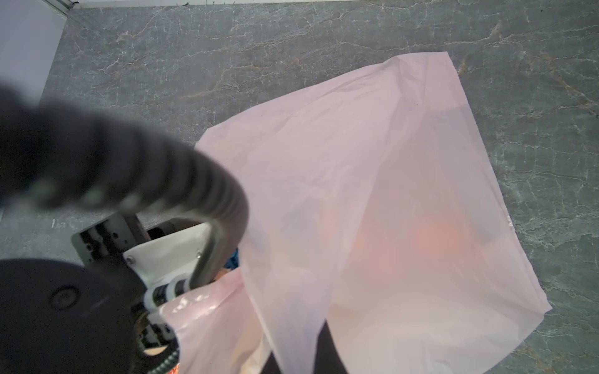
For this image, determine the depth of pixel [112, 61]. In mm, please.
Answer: Seen from the camera, pixel [112, 61] lies at a depth of 457mm.
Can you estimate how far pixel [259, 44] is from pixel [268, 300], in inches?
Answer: Going straight from pixel [268, 300] to pixel [259, 44] covers 15.7in.
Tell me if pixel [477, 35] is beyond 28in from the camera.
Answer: no
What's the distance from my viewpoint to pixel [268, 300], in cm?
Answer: The camera sees pixel [268, 300] at a depth of 12.2cm.
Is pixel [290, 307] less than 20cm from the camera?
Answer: yes
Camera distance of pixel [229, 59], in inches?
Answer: Along the camera's viewing axis, pixel [229, 59] is 15.4in out.
